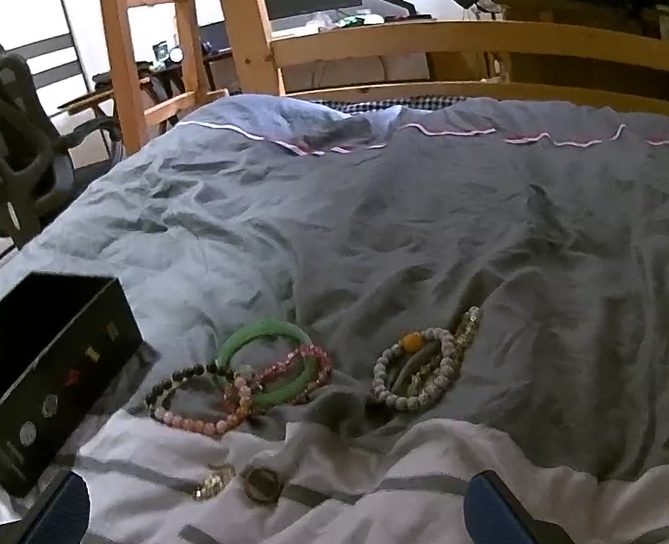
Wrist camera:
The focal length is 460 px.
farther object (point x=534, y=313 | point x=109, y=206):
point x=109, y=206
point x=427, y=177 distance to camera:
52.7 cm
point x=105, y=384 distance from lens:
32.1 cm
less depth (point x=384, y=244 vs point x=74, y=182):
point x=384, y=244
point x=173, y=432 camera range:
27.0 cm
